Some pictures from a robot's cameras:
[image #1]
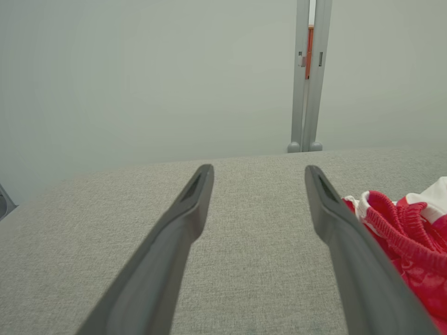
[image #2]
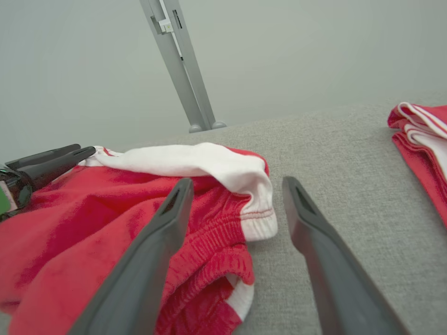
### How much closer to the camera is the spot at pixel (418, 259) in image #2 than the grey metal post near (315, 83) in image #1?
0.475 m.

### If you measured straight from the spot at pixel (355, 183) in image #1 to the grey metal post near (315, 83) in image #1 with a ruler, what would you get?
0.400 m.

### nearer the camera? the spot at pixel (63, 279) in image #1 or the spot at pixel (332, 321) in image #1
The spot at pixel (332, 321) in image #1.

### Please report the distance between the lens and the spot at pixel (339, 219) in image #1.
0.073 m.

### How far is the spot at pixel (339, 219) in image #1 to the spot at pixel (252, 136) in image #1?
0.630 m.

